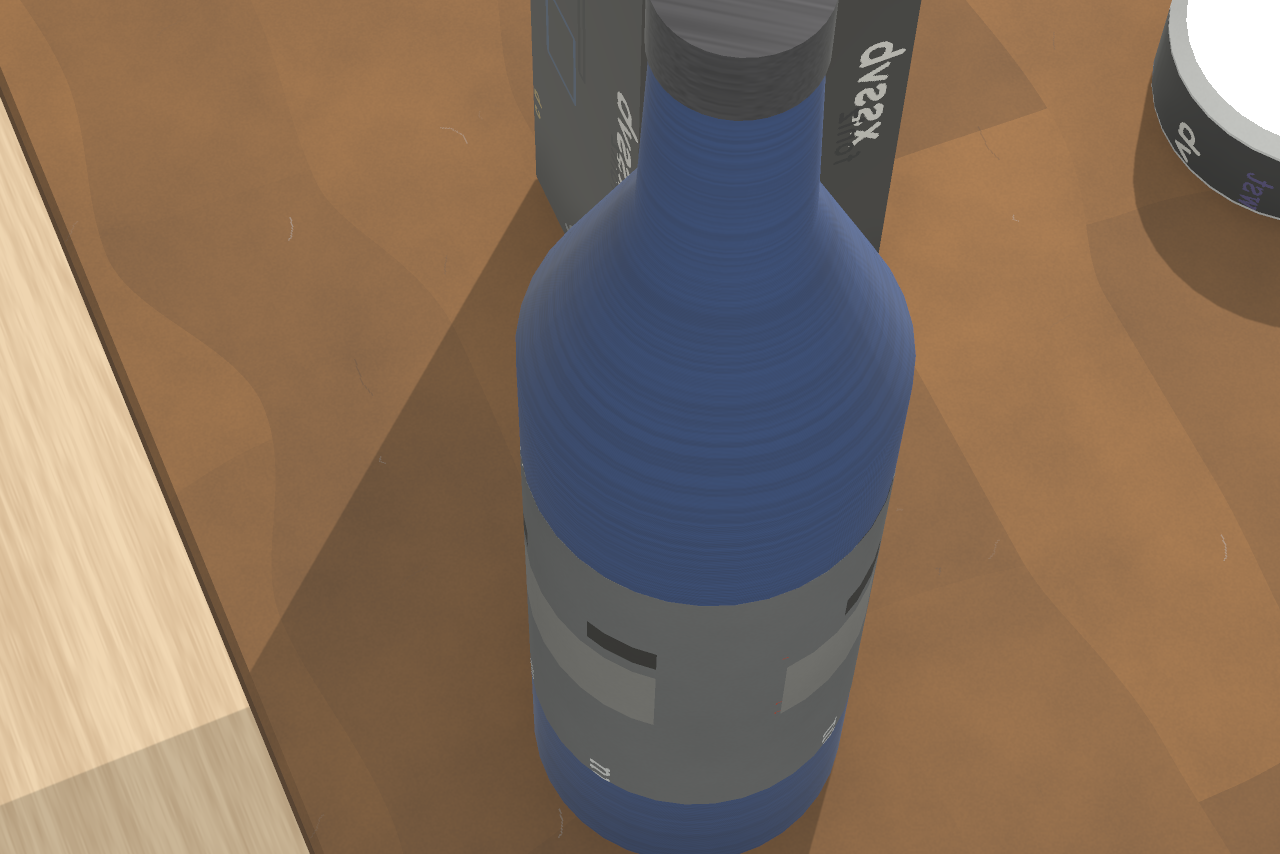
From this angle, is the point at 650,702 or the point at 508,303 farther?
the point at 508,303

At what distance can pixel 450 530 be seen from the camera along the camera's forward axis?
0.73m

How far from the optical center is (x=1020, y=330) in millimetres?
757

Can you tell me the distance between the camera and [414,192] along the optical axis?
775mm

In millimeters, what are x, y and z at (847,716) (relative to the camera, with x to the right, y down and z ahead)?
(51, 72, 705)

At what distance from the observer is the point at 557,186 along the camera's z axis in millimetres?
755

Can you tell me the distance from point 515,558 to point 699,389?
0.23 meters

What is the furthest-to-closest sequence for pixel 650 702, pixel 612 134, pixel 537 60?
1. pixel 537 60
2. pixel 612 134
3. pixel 650 702

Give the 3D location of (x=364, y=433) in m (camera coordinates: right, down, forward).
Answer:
(-0.072, 0.002, 0.740)

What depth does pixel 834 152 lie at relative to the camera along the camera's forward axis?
0.69 meters

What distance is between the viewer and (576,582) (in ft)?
1.87

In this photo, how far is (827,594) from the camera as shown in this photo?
57.0 cm

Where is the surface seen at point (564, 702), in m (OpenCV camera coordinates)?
(-0.017, 0.061, 0.634)

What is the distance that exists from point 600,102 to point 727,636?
0.16 m

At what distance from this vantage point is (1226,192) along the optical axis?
771 mm

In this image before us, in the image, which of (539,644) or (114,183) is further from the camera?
(114,183)

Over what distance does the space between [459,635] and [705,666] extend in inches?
5.73

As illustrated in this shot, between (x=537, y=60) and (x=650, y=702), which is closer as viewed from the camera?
(x=650, y=702)

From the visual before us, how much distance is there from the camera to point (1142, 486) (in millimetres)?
736

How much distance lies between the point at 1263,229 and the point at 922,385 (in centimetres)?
10.7

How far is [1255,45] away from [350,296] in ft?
0.82

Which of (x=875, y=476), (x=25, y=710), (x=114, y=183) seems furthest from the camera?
(x=25, y=710)
